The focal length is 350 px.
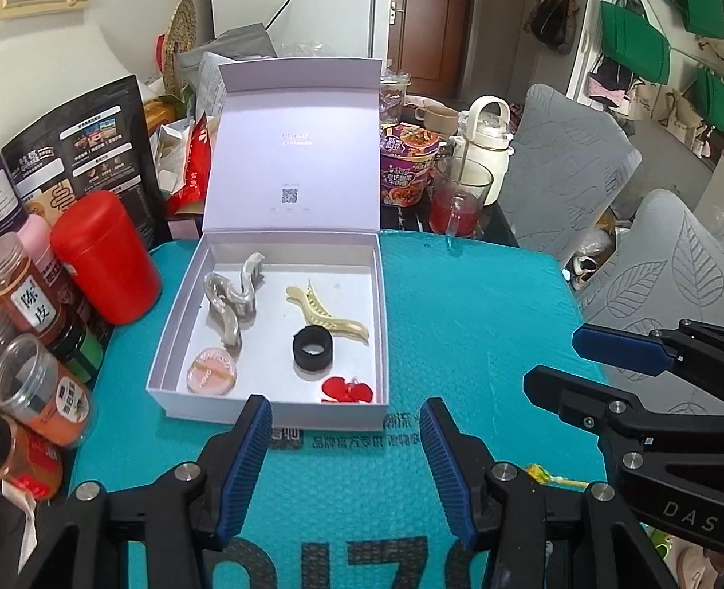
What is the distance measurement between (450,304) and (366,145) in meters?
0.233

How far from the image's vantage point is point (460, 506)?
0.073 meters

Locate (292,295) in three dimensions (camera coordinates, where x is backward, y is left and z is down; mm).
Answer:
(-416, 83, 1)

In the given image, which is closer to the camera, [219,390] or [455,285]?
[219,390]

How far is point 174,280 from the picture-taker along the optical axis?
1.425 feet

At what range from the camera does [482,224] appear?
577 mm

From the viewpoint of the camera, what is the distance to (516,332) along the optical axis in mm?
409

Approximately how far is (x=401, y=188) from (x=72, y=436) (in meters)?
0.573

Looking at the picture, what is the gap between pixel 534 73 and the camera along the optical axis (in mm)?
1923

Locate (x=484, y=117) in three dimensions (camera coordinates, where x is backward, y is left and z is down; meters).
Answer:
(-0.514, -0.208, -0.297)

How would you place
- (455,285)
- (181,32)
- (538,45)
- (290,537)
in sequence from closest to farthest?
1. (290,537)
2. (455,285)
3. (181,32)
4. (538,45)

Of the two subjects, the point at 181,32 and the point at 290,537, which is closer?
the point at 290,537

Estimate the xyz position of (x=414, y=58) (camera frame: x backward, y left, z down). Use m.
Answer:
(-3.216, -0.614, -2.588)

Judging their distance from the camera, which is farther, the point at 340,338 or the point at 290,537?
the point at 340,338

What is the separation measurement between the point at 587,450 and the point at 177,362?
0.467 m

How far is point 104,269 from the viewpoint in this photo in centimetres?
32.0

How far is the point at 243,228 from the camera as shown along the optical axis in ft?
1.368

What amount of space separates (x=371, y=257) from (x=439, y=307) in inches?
4.26

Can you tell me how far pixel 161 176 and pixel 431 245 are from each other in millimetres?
401

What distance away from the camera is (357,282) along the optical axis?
0.448m

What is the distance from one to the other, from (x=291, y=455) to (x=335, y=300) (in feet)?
0.633

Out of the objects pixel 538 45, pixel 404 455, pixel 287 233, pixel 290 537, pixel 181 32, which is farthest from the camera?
pixel 538 45

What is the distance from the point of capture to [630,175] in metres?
0.505
